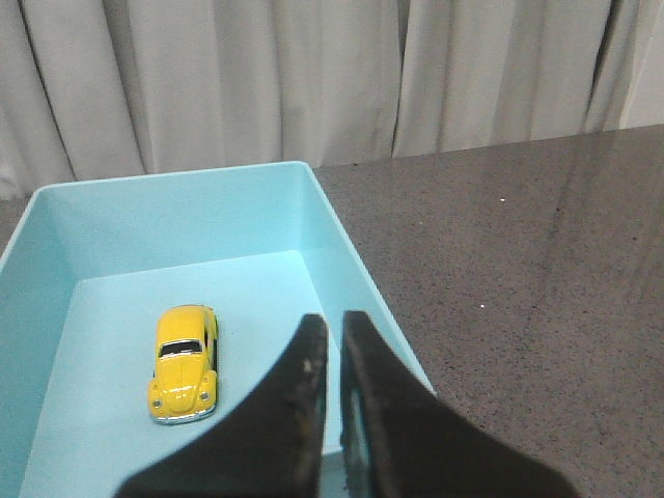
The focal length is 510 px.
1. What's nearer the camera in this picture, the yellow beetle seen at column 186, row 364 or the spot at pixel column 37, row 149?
The yellow beetle seen at column 186, row 364
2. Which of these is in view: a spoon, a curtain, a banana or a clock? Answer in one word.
Curtain
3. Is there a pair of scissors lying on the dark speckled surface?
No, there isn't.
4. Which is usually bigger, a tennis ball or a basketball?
A basketball
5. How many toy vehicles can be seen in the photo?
There is one toy vehicle.
